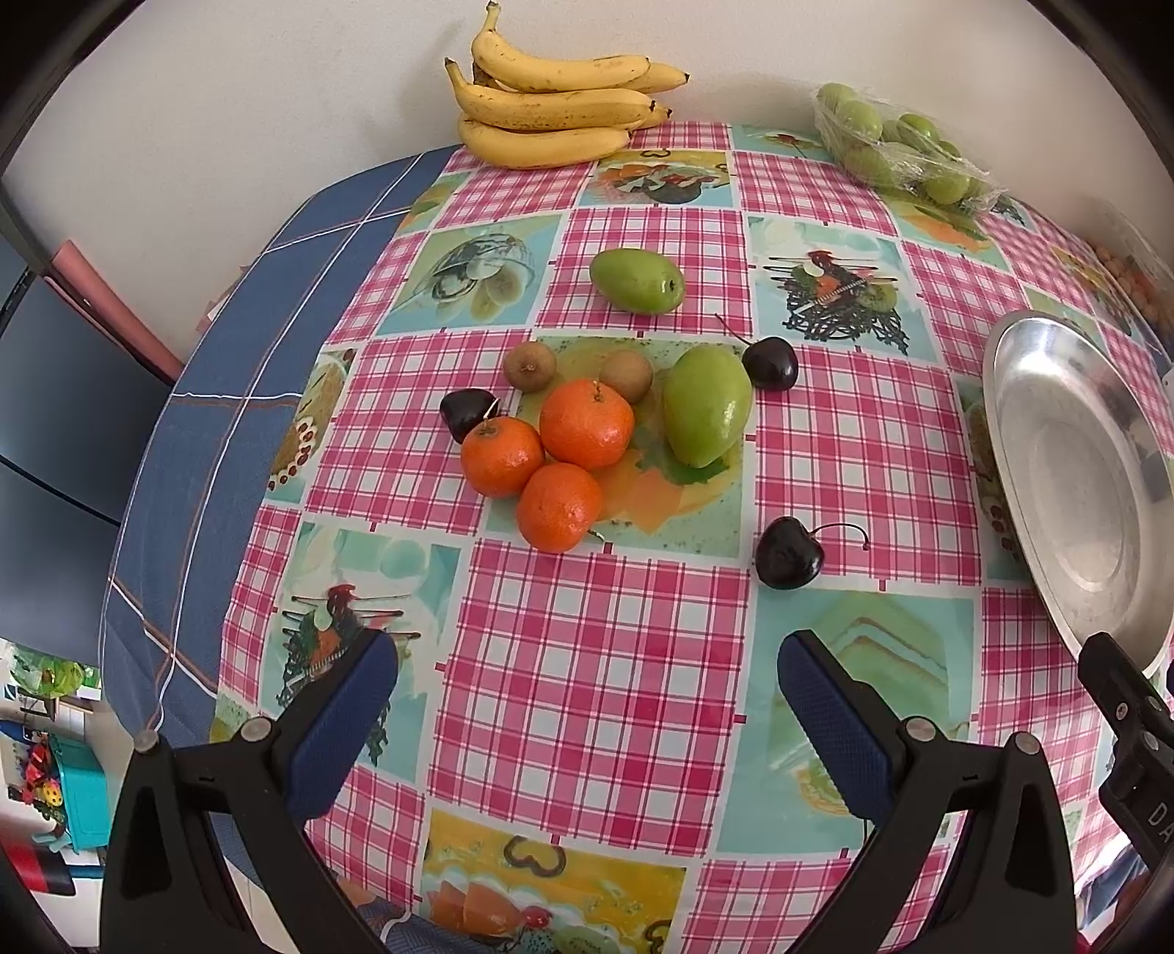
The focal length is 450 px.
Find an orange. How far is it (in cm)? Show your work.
Position in the image: (585, 422)
Endpoints: (541, 408), (630, 438)
Apparent size = sqrt((630 - 541)^2 + (438 - 408)^2) = 94 px
True size ≈ 3.9 cm
Distance from the camera = focal length * true size / apparent size = 450 * 3.9 / 94 = 18.7 cm
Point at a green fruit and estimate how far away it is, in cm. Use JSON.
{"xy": [706, 392], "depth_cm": 17.6}
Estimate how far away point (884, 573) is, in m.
0.165
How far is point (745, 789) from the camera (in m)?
0.145
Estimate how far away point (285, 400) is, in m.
0.277
